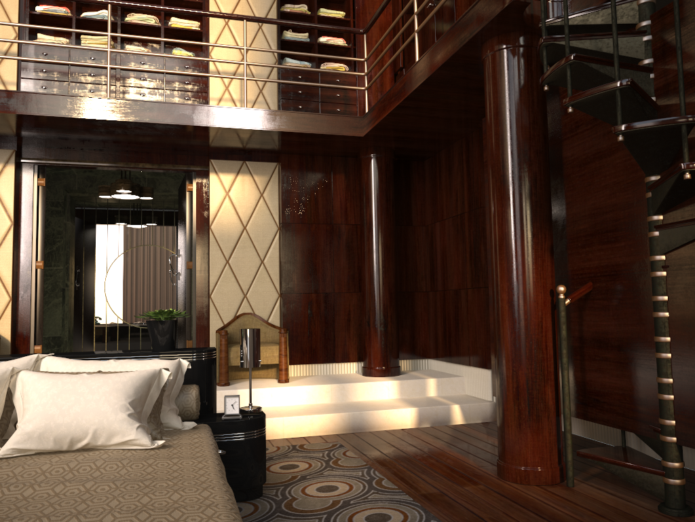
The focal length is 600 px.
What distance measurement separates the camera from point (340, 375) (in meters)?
5.14

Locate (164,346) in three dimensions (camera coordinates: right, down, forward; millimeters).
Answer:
(-880, 413, 2894)

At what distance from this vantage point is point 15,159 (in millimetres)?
4773

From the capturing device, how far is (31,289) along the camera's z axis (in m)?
4.83

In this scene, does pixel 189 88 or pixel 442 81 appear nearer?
pixel 442 81

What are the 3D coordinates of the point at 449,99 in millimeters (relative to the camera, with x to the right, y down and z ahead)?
(673, -1062, 3965)

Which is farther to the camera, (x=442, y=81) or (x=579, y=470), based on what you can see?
(x=442, y=81)

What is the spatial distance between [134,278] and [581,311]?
5158 millimetres

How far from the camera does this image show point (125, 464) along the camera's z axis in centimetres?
182

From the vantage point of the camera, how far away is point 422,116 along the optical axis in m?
4.31

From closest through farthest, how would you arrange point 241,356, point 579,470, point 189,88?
point 241,356, point 579,470, point 189,88

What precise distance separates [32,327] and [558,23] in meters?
4.36

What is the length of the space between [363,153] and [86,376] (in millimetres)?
3457

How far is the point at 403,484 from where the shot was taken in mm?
2896

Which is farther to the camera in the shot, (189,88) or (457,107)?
(189,88)

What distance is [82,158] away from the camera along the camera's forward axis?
500 cm

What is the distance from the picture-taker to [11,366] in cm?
245

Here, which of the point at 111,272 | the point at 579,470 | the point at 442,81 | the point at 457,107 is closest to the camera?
the point at 579,470

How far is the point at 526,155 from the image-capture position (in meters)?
2.96

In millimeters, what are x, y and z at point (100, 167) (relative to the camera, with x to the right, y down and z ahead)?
(-2068, -782, 5045)

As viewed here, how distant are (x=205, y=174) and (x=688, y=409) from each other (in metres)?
4.12

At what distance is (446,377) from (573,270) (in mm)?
2037

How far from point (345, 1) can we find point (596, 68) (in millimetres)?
4065
